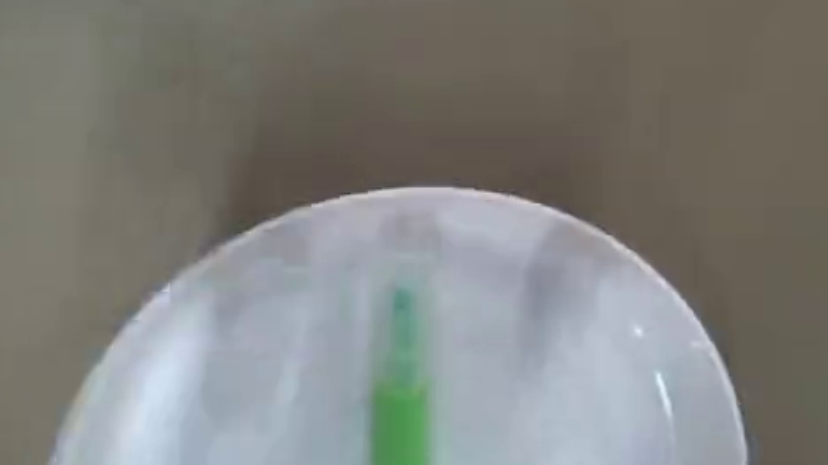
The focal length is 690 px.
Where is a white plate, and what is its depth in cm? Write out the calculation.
Location: (582, 388)
Opposite edges: (57, 451), (743, 451)
Size in the image = 743 - 57 = 686 px
Actual size ~ 18.2 cm
Distance = focal length * actual size / size in the image = 690 * 18.2 / 686 = 18.3 cm
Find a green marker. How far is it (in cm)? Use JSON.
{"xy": [402, 419], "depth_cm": 18.3}
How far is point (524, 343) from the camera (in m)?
0.182
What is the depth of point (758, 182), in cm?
19.1
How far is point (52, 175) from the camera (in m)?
0.164
